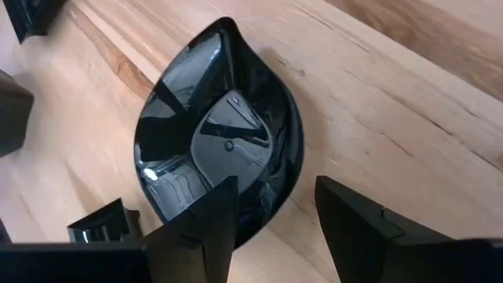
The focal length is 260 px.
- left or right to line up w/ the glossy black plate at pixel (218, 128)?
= left
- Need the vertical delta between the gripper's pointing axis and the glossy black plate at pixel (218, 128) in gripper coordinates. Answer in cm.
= up 2.4
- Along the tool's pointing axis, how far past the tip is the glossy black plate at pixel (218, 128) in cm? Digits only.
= 0.5
